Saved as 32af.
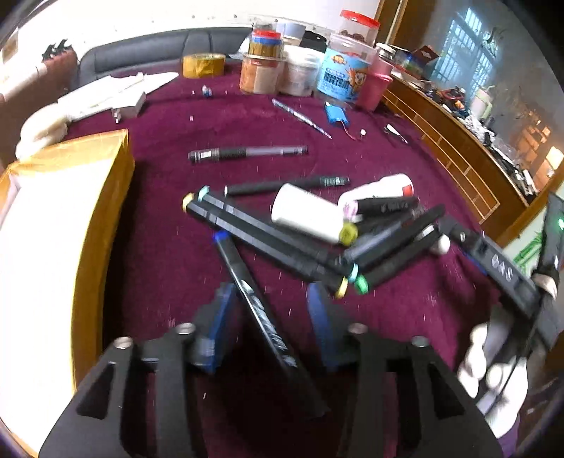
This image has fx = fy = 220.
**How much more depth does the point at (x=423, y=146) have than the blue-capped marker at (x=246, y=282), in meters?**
0.236

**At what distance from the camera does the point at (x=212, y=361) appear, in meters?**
0.064

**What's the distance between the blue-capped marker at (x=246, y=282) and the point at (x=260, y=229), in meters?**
0.044

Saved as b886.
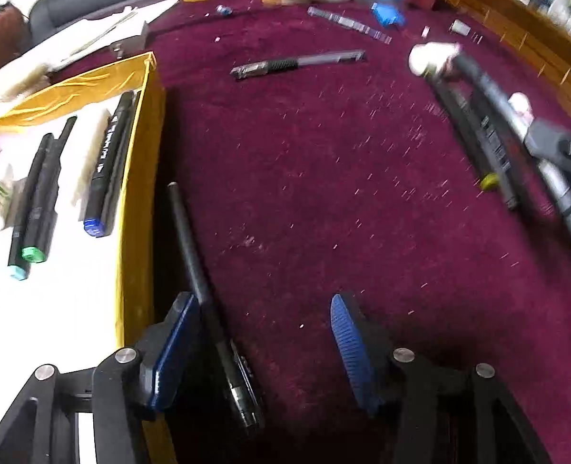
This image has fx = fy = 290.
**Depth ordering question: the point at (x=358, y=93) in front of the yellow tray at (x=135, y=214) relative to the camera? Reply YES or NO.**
NO

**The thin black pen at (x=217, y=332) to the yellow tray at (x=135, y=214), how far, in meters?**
0.066

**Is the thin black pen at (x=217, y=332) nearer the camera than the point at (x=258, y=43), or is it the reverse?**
thin black pen at (x=217, y=332)

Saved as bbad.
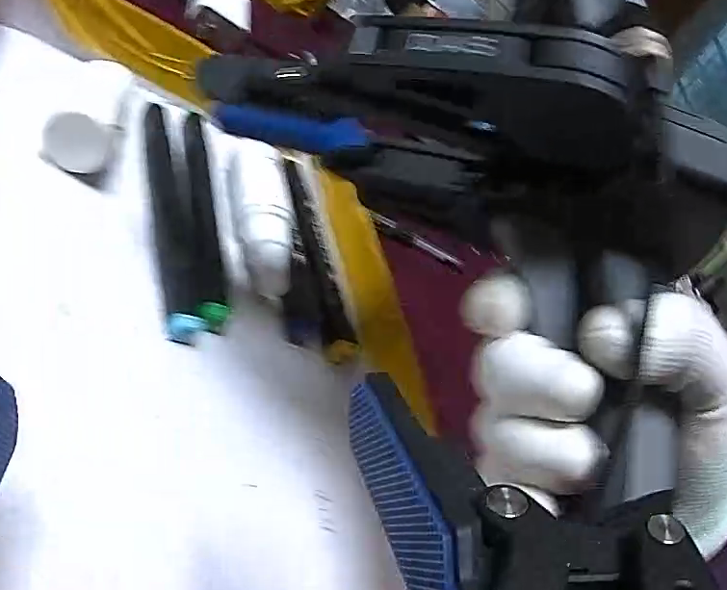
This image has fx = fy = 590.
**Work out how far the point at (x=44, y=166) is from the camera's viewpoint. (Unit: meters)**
0.213

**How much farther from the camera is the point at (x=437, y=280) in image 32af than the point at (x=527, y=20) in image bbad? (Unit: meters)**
0.032

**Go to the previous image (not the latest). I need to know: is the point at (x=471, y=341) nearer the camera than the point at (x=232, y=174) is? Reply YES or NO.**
YES

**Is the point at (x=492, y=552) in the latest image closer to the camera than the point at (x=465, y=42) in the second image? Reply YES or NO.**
YES

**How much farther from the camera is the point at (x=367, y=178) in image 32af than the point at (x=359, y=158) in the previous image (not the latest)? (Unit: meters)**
0.076

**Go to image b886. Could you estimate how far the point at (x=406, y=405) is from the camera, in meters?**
0.057

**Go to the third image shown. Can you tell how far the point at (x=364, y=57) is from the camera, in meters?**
0.133

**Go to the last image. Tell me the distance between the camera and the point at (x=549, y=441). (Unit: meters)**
0.142

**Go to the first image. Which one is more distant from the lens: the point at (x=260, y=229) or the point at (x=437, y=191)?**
point at (x=437, y=191)

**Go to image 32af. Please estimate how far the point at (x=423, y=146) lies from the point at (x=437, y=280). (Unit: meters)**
0.352

